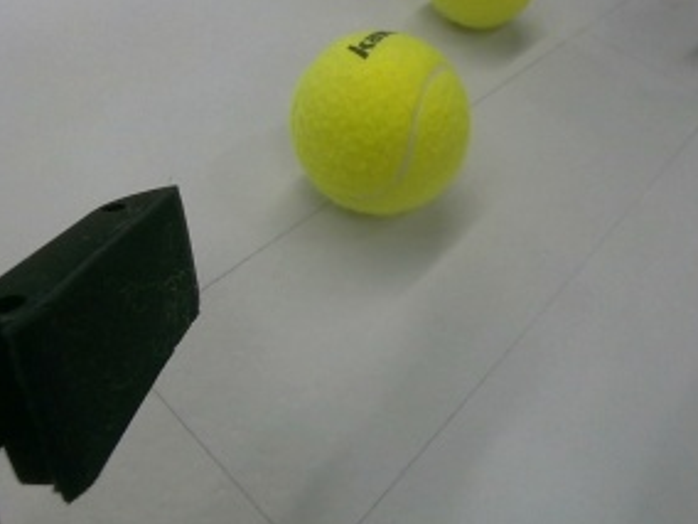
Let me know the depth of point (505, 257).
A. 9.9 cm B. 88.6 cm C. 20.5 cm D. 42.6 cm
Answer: C. 20.5 cm
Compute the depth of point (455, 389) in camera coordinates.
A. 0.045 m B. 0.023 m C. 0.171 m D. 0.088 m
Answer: C. 0.171 m
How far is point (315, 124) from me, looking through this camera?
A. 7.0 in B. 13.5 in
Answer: A. 7.0 in
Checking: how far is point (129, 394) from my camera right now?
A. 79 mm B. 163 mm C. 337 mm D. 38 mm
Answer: A. 79 mm
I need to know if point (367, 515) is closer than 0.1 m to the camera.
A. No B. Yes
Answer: A. No
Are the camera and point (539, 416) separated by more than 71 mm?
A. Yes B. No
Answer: A. Yes
